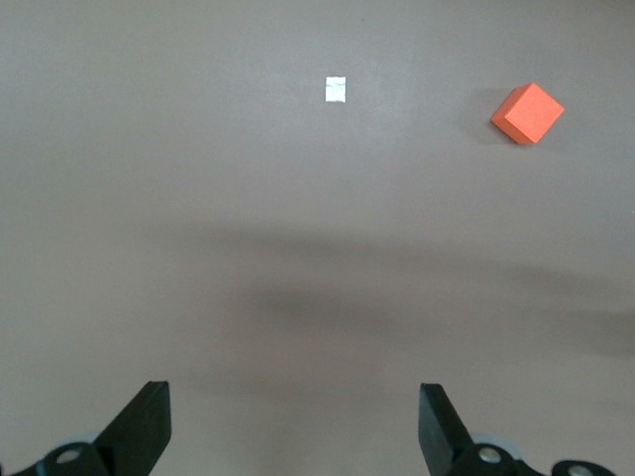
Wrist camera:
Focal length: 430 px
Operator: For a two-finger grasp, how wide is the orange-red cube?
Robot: 5.9cm.
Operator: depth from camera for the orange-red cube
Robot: 47.2cm.
